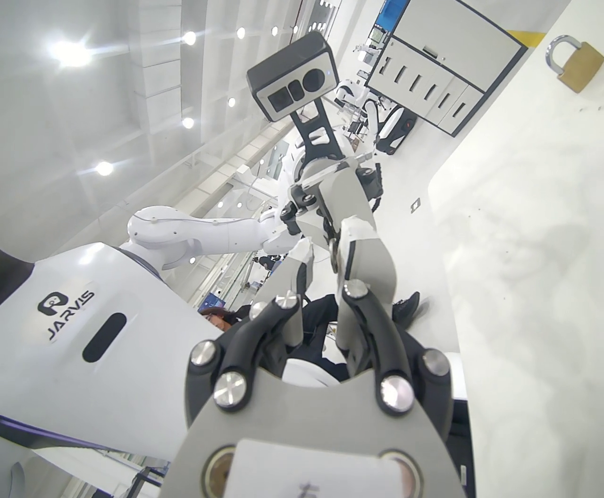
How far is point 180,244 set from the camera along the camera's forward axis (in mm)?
507

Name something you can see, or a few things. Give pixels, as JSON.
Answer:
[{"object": "key", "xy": [333, 253]}, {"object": "brass padlock", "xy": [573, 63]}]

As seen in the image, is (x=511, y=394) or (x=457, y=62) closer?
(x=511, y=394)

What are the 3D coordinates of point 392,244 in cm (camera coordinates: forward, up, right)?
(212.7, -9.1, 82.3)

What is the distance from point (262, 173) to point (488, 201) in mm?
5337

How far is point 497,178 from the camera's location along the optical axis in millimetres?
314

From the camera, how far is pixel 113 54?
252.5 centimetres

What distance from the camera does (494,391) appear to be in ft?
0.645

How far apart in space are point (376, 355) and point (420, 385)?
0.013 metres

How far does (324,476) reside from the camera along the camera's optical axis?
0.041 meters

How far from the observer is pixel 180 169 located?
412.7 cm

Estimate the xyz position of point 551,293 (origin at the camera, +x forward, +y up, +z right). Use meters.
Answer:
(0.185, -0.052, 0.216)

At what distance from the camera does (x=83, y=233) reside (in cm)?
310.9

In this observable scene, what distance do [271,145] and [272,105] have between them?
5.573 metres

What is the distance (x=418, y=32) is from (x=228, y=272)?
16.362 feet

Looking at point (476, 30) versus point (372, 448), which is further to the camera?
point (476, 30)

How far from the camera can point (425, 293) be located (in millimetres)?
1340

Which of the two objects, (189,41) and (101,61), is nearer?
(101,61)
